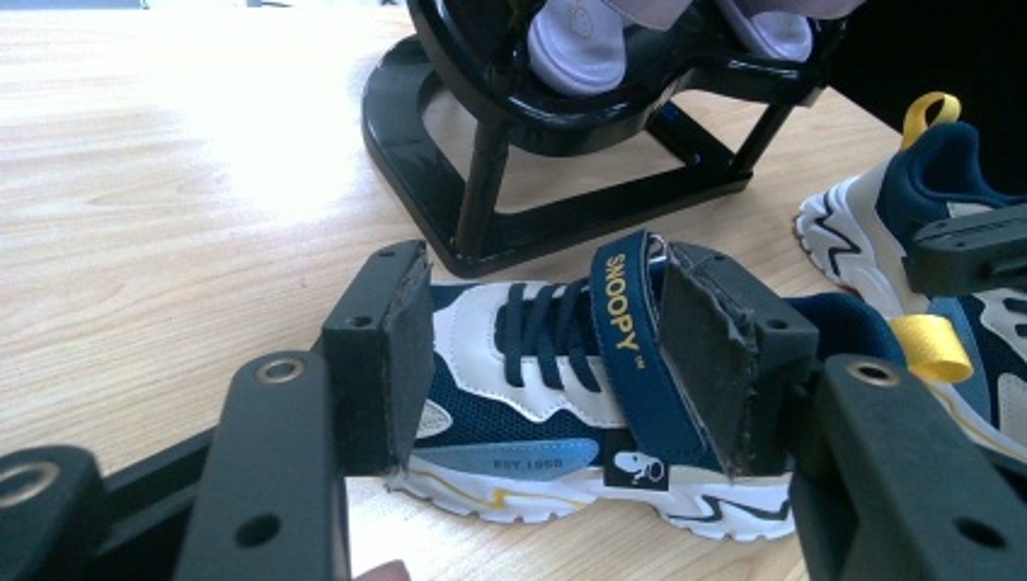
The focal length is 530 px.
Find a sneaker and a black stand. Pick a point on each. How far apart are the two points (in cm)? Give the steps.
Sneaker: pixel (536, 432), depth ~ 18.2 cm
Black stand: pixel (466, 54), depth ~ 21.1 cm
Gap in the image plane ~ 14.7 cm
Depth gap = 21.1 - 18.2 = 2.9 cm
Total distance = sqrt(gap in the image plane**2 + depth gap**2) = sqrt(14.7**2 + 2.9**2) = 15.0 cm
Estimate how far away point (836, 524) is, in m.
0.066
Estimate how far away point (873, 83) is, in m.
0.729
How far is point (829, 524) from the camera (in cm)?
6.7
